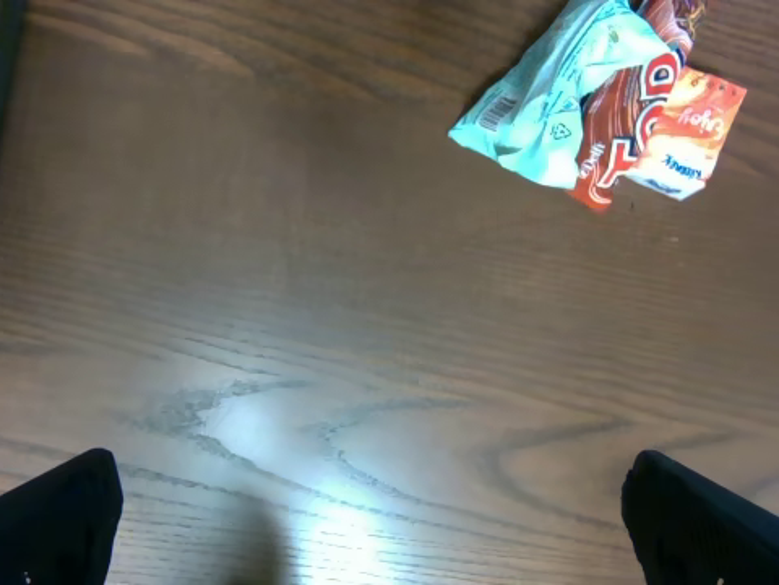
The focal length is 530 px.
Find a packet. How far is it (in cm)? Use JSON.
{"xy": [675, 164], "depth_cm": 31.4}
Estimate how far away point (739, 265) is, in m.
0.360
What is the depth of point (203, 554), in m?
0.338
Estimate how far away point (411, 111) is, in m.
0.328
